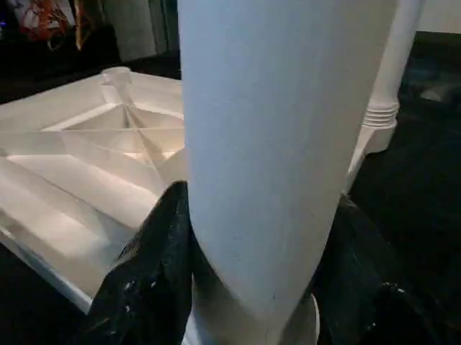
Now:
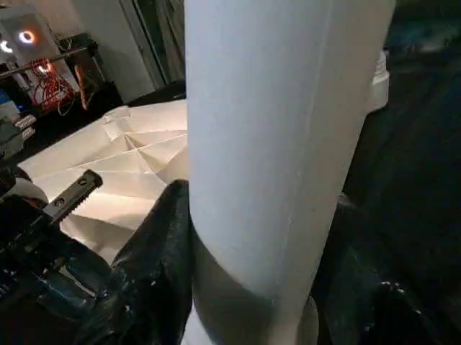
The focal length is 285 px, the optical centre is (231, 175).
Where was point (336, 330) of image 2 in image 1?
on the gripper
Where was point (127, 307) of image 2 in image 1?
on the gripper
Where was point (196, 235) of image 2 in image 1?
on the gripper
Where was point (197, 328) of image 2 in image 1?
out of view
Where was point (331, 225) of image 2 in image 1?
on the gripper
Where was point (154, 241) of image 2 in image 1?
on the gripper
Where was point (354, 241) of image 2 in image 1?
on the gripper
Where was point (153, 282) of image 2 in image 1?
on the gripper
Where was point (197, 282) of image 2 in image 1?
on the gripper
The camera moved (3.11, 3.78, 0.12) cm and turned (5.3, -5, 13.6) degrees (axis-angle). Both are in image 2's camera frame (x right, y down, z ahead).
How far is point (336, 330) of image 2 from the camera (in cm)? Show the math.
In image 1: it moves with the camera, so can't triangulate
Estimated depth ≈ 6.6 cm
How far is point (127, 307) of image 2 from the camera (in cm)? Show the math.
In image 1: it moves with the camera, so can't triangulate
Estimated depth ≈ 4.7 cm
